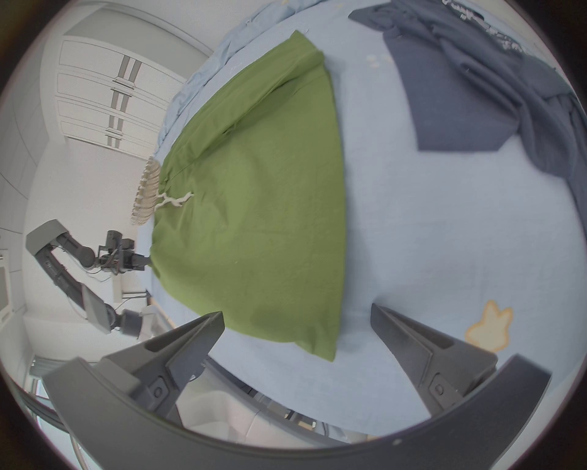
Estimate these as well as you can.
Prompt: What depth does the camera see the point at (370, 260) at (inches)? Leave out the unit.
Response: 3.5

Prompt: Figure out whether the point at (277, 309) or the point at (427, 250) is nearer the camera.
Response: point at (427, 250)

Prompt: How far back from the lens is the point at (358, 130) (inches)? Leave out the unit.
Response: 4.0

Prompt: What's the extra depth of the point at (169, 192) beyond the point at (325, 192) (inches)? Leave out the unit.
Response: 7.4

